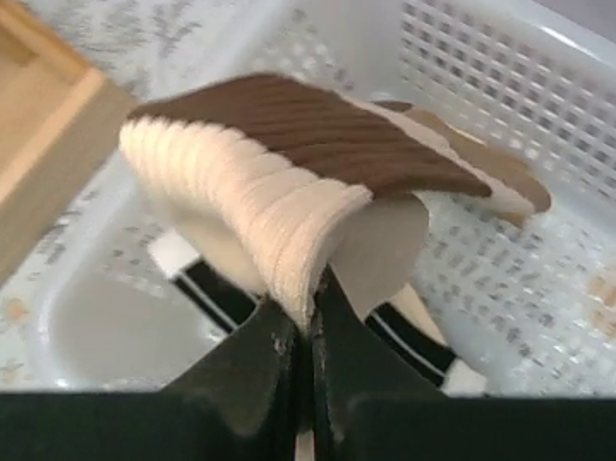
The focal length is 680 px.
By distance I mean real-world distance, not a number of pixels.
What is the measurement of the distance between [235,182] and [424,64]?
10.03 inches

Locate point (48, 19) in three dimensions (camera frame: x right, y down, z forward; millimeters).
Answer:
(-186, -152, 475)

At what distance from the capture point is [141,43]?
45.4cm

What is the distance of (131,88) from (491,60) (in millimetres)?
243

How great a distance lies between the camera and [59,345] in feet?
1.015

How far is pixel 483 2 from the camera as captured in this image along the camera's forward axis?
0.293 m

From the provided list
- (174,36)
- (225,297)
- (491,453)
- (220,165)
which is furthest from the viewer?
(174,36)

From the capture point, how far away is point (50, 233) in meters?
0.440

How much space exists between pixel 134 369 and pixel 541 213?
227mm

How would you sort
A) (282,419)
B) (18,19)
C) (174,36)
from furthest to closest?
1. (174,36)
2. (18,19)
3. (282,419)

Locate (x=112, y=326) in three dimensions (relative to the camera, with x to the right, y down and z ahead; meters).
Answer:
(-0.096, 0.047, 0.334)

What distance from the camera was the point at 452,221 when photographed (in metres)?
0.375

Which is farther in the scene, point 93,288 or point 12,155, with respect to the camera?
point 12,155

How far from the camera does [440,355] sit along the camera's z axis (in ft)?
1.113

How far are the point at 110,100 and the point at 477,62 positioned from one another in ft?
0.718

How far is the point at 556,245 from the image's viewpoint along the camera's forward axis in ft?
1.182

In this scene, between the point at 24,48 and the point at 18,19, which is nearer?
the point at 18,19

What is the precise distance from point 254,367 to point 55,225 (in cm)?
38.5

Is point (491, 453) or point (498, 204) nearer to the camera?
point (491, 453)

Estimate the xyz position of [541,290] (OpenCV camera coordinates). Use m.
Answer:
(0.124, 0.032, 0.358)

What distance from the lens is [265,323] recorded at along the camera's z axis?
0.355ft

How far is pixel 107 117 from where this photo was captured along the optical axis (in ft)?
1.362

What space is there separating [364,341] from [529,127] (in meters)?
0.273
